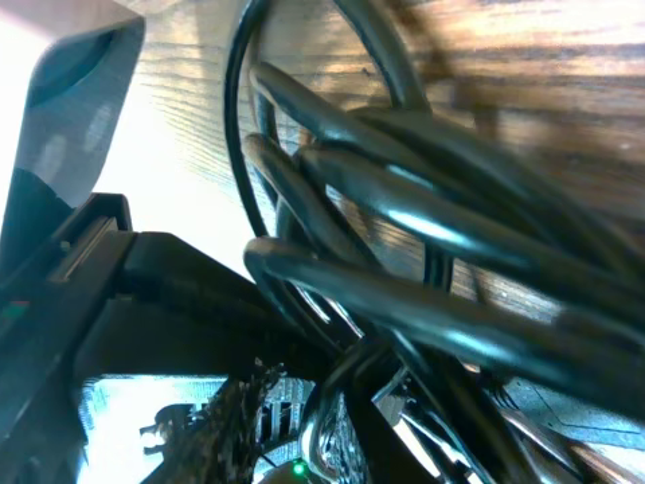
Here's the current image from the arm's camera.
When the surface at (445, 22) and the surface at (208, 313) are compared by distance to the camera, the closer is the surface at (445, 22).
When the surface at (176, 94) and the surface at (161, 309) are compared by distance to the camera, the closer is the surface at (161, 309).
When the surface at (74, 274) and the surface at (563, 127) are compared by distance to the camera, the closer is the surface at (563, 127).
